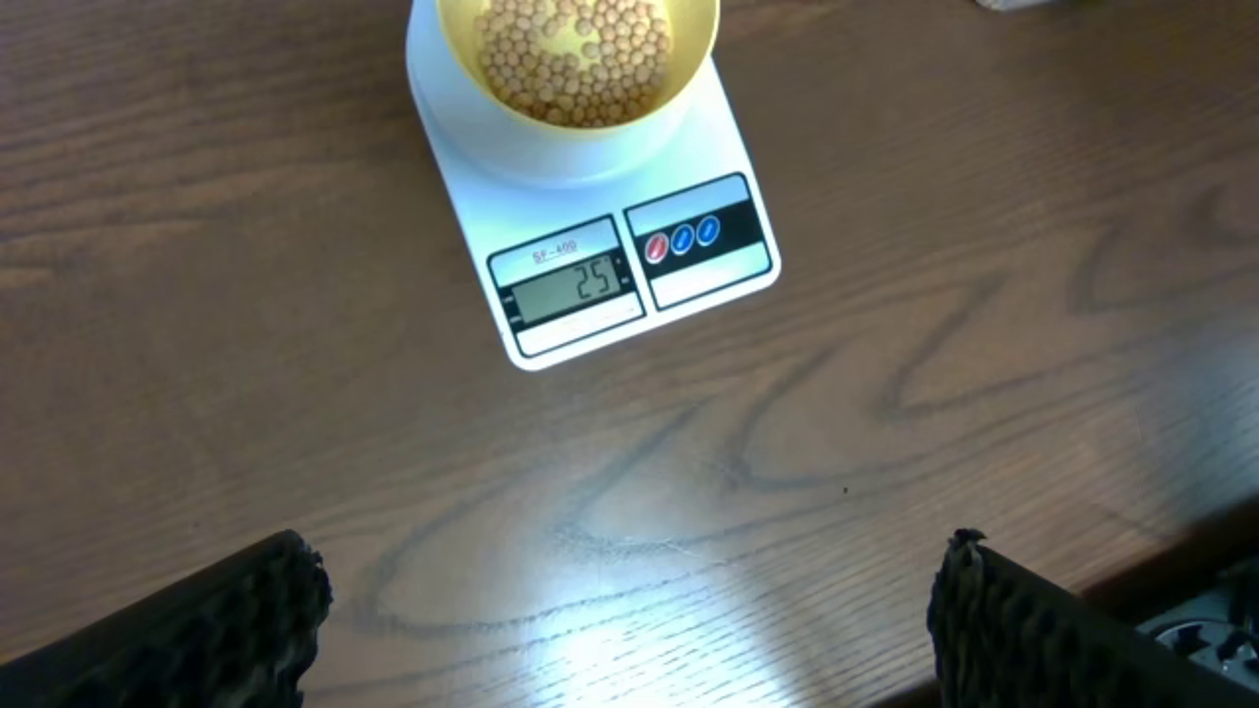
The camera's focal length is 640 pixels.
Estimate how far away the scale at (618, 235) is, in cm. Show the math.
Real size ≈ 15.0 cm
Edge pixels: (451, 195), (724, 96)
Size in pixels = √((724 − 451)² + (195 − 96)²) = 290 px
Distance from the camera = focal length × real size / size in pixels = 640 × 15.0 / 290 = 33.1 cm
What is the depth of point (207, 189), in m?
0.324
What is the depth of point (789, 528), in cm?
35.4
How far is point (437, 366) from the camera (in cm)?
33.5
